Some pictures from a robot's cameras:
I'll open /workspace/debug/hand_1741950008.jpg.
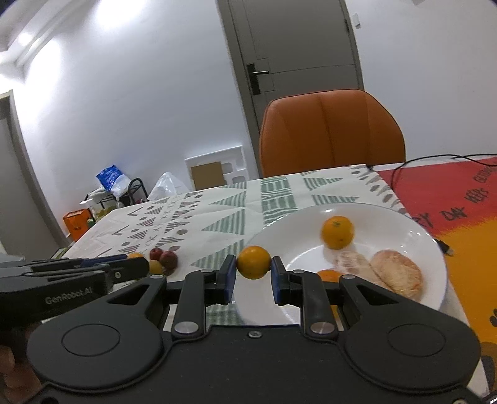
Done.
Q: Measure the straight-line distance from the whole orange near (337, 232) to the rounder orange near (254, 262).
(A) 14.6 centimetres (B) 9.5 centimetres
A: (A) 14.6 centimetres
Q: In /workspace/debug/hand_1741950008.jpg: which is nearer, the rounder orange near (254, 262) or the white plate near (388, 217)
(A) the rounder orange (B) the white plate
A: (A) the rounder orange
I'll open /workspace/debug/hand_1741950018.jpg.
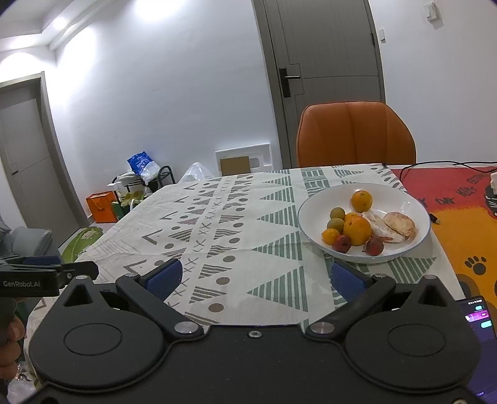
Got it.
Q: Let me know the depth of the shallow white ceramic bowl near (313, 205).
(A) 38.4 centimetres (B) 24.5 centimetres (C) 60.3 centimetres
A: (A) 38.4 centimetres
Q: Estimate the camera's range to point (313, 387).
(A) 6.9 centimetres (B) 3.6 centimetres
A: (B) 3.6 centimetres
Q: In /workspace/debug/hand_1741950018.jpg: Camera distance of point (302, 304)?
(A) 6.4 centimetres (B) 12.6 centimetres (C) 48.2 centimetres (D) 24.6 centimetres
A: (D) 24.6 centimetres
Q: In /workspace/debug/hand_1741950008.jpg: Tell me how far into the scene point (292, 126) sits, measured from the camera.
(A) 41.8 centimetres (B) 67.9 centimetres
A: (B) 67.9 centimetres
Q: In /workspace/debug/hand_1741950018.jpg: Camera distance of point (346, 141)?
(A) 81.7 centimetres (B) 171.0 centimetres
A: (A) 81.7 centimetres
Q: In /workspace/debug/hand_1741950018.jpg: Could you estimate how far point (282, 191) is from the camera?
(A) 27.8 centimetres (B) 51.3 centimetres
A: (B) 51.3 centimetres
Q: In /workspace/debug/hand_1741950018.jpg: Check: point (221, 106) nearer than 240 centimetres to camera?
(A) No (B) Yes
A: (B) Yes
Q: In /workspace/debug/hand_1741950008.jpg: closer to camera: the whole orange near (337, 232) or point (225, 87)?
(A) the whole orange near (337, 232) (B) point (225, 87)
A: (A) the whole orange near (337, 232)
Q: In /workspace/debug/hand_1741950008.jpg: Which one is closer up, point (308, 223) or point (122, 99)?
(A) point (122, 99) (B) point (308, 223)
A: (B) point (308, 223)
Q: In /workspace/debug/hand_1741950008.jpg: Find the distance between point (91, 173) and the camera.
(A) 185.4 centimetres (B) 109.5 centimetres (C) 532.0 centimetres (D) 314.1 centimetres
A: (A) 185.4 centimetres
